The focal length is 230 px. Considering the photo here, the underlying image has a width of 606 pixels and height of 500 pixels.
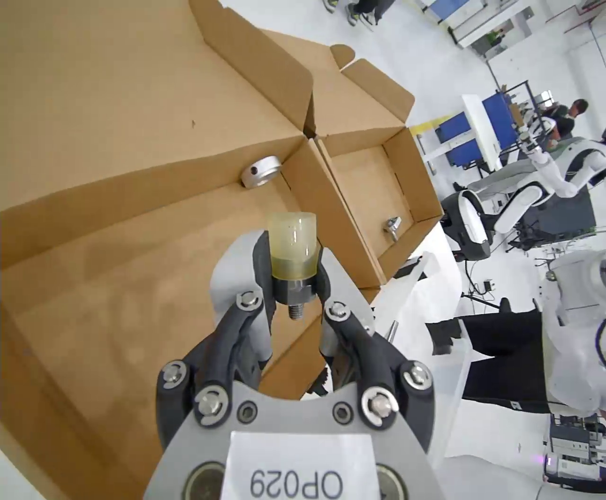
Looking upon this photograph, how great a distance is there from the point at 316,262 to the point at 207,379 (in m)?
0.07

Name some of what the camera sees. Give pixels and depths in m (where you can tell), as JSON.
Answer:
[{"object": "rubber bumper", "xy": [291, 241], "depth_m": 0.109}, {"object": "metal ring", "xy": [261, 172]}]

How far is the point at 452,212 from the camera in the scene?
2133 mm

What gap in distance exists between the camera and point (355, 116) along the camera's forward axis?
368mm

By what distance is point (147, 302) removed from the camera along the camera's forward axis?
19.0cm

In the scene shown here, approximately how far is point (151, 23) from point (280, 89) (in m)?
0.17

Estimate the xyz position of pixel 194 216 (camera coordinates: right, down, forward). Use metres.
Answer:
(-0.102, -0.039, 0.231)

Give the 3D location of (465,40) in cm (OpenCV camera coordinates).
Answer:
(340.5, -424.8, 403.7)

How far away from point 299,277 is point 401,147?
19.76 inches

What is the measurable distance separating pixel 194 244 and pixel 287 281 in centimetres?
14.7

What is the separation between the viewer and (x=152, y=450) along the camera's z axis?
167 mm

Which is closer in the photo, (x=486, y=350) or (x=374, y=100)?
(x=374, y=100)

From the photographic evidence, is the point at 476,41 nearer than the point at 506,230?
No

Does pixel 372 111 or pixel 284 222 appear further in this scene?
pixel 372 111

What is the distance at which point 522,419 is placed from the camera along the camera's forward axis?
2.91 m

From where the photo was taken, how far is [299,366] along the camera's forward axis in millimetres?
224

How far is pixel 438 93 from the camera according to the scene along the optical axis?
3123 millimetres

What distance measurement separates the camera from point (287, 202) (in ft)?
1.02
